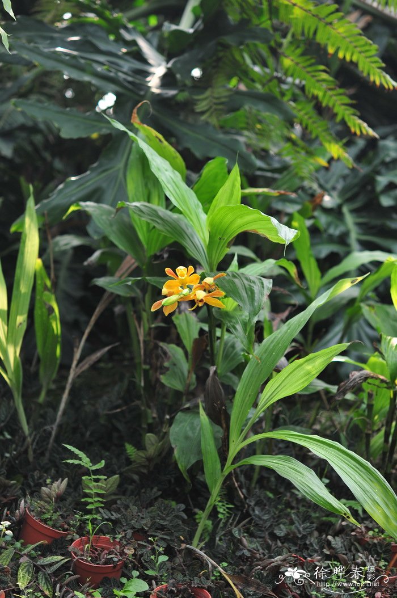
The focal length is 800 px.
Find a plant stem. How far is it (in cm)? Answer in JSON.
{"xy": [208, 508], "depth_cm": 147.7}
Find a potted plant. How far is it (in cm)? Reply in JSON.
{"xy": [93, 544], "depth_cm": 144.8}
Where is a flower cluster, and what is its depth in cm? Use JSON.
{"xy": [188, 290], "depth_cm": 134.6}
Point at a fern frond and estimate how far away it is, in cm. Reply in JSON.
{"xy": [322, 87], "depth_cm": 214.5}
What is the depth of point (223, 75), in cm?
218.0
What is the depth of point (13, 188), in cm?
272.0
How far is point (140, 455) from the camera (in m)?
1.626
